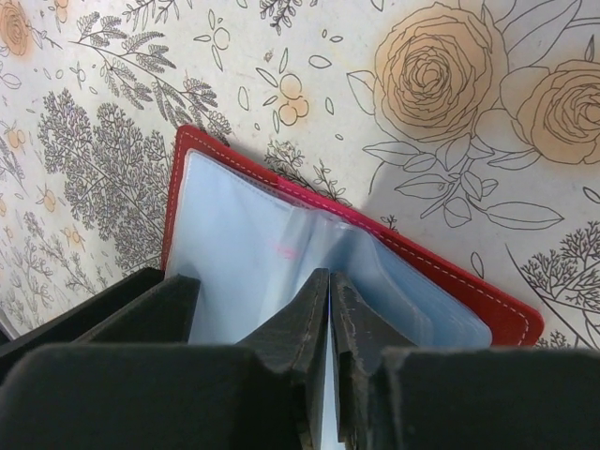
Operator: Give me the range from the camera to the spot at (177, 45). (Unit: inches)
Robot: 6.8 inches
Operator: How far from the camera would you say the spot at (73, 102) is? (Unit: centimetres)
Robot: 22.4 centimetres
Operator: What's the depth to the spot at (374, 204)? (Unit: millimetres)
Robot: 139 millimetres
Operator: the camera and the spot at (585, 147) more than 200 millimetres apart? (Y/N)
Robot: N
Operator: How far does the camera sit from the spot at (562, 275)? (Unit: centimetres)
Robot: 11.1 centimetres
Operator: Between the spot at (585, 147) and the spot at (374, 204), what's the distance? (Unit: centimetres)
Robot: 6.4 centimetres
